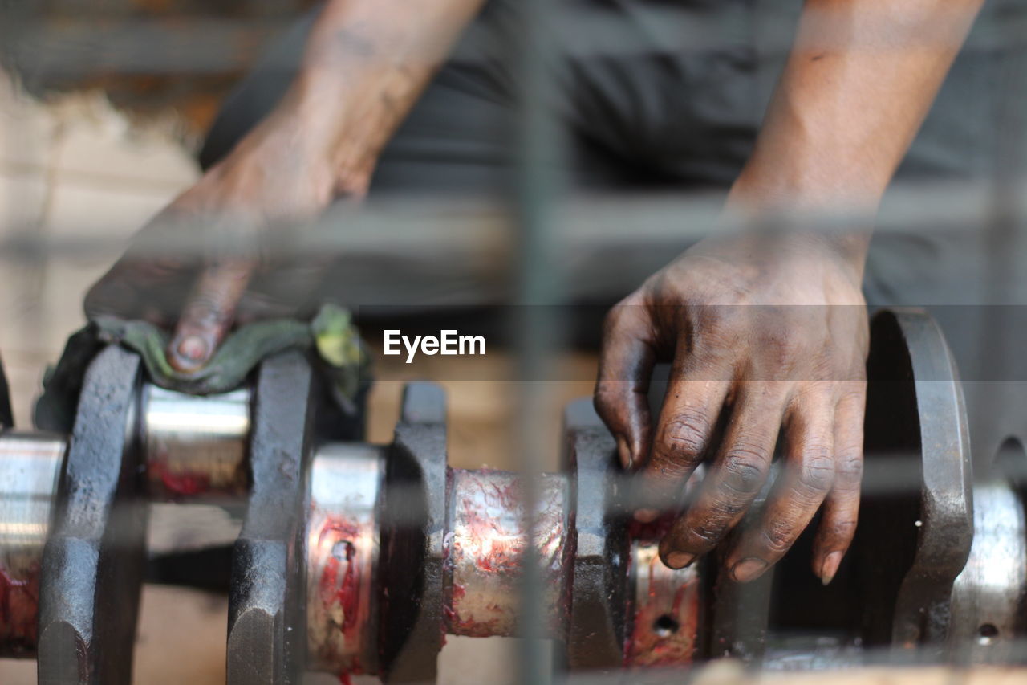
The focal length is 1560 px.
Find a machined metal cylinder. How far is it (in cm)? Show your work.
Location: (344, 559)
Opposite edges: (340, 671), (347, 443)
Span in the image = sqrt((347 - 340)**2 + (671 - 443)**2) = 228 px
True span ~ 11.3 cm
Depth = focal length * true span / span in the image = 1560 * 11.3 / 228 = 77.3 cm
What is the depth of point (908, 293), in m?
0.982
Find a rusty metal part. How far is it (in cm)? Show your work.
Location: (930, 491)
Opposite edges: (911, 646), (914, 310)
Span in the image = sqrt((914 - 911)**2 + (646 - 310)**2) = 336 px
True span ~ 16.0 cm
Depth = focal length * true span / span in the image = 1560 * 16.0 / 336 = 74.3 cm
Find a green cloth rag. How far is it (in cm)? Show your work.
Location: (219, 369)
Opposite edges: (46, 376), (360, 344)
Span in the image = sqrt((360 - 46)**2 + (376 - 344)**2) = 316 px
True span ~ 16.1 cm
Depth = focal length * true span / span in the image = 1560 * 16.1 / 316 = 79.5 cm
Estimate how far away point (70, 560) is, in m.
0.711
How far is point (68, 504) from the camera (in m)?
0.733
